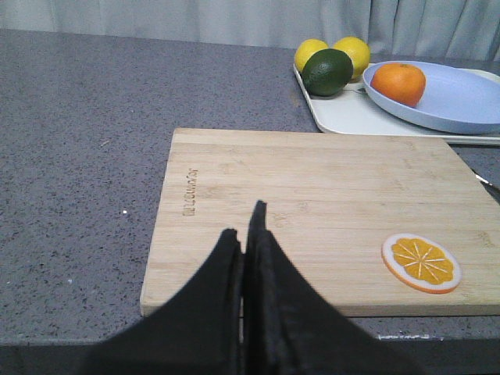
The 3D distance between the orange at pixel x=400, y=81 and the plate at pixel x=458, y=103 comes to 6.2 inches.
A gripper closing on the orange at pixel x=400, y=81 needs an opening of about 2.7 inches.
